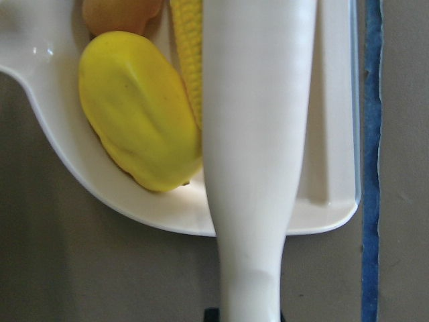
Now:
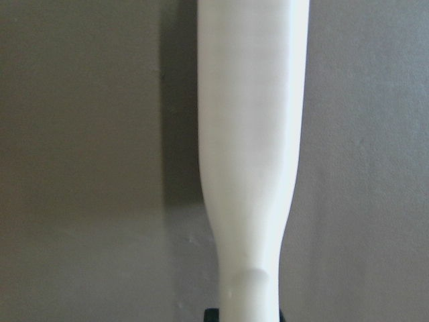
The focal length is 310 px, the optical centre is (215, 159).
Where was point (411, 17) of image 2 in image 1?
out of view
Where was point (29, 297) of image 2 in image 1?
out of view
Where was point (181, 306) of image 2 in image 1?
out of view
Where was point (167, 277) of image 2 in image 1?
out of view
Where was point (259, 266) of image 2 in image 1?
moved
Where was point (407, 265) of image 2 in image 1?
out of view
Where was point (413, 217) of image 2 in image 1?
out of view
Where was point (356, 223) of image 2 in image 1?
out of view
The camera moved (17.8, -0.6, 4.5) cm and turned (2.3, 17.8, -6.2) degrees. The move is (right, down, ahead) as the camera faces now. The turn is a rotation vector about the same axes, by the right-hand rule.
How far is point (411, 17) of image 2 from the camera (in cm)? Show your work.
Same point in image 1: out of view, so can't triangulate
Depth: about 17.2 cm
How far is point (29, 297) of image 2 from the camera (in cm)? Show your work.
Same point in image 1: out of view, so can't triangulate
Depth: about 17.7 cm
